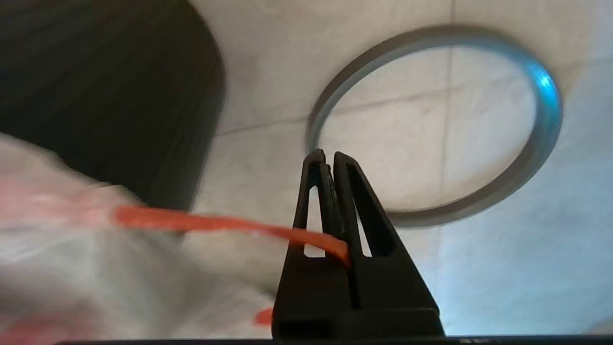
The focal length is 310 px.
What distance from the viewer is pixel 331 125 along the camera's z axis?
329 millimetres

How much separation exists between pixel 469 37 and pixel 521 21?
0.132 ft

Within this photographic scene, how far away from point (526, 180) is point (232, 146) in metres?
0.346

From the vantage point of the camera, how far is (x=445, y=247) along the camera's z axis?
0.477 meters

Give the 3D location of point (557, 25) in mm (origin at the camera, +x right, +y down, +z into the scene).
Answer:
(205, -121, 245)

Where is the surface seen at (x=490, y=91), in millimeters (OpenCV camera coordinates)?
(177, -78, 290)

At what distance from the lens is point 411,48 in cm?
26.2

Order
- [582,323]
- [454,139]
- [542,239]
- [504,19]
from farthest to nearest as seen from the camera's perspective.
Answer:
[582,323]
[542,239]
[454,139]
[504,19]

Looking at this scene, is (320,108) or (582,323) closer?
(320,108)

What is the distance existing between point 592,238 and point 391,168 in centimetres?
35.0

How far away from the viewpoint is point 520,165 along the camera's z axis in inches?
13.64

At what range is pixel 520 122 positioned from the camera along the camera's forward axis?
311 mm

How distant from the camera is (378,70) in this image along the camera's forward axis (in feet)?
0.929

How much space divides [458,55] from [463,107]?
5.7cm

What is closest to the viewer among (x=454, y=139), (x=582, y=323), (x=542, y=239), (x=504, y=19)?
(x=504, y=19)

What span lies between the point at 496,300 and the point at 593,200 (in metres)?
0.299

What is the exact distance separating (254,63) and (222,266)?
0.382m

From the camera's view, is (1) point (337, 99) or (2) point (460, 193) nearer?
(1) point (337, 99)

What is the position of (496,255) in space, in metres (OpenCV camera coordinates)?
(0.309, 0.131, 0.489)

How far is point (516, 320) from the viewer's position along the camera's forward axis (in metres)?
0.663

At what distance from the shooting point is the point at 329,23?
252 mm

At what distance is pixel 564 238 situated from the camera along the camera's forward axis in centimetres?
45.0

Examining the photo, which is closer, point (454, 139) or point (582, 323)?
point (454, 139)
